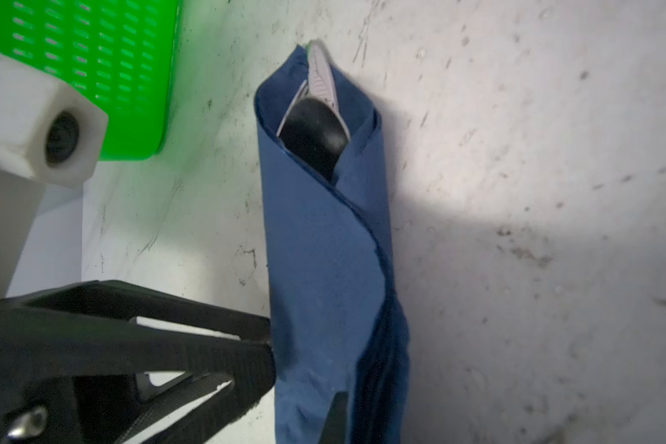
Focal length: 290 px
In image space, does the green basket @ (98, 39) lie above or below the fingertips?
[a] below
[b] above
[b] above
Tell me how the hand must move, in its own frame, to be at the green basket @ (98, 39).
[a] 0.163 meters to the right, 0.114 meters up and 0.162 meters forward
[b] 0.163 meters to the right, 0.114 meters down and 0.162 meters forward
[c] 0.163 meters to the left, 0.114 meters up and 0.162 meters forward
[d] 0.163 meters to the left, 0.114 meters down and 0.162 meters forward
[c] 0.163 meters to the left, 0.114 meters up and 0.162 meters forward
